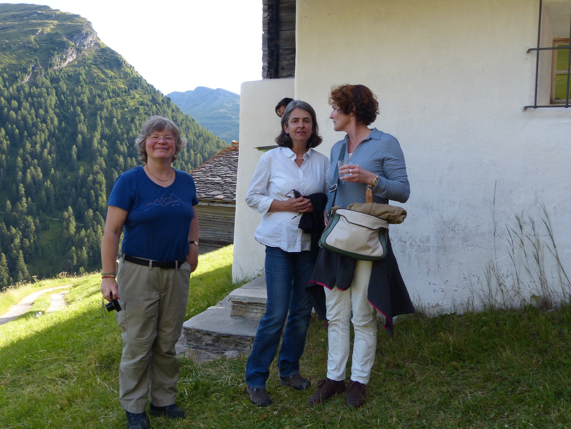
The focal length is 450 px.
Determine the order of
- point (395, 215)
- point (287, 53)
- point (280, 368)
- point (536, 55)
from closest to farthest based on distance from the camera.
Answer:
point (395, 215) → point (280, 368) → point (536, 55) → point (287, 53)

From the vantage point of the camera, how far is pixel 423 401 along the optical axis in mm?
2718

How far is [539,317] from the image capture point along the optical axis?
339cm

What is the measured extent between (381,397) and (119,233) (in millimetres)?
1869

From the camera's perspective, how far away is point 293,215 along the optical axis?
269 centimetres

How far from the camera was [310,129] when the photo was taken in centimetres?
275

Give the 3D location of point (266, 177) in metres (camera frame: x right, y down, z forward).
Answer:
(-0.12, -0.23, 2.78)

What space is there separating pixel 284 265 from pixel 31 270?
79.2 metres

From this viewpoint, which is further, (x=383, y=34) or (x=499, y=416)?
(x=383, y=34)

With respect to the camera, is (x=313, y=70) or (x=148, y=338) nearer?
(x=148, y=338)

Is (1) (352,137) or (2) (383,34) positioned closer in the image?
(1) (352,137)

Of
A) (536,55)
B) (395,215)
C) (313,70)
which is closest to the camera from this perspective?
(395,215)

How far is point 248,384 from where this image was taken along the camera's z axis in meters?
2.89

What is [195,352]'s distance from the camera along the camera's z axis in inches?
159

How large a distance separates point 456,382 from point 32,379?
3.74 meters

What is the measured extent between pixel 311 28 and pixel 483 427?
3.50 metres

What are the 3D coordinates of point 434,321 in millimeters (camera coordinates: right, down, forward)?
(1240, 888, 3712)

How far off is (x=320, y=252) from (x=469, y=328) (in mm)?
1662

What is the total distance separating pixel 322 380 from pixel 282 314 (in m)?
0.52

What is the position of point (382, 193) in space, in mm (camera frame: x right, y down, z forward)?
(532, -114, 2444)

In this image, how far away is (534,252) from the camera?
3652 millimetres

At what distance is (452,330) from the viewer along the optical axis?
3.53m

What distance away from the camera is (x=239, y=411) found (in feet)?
9.24
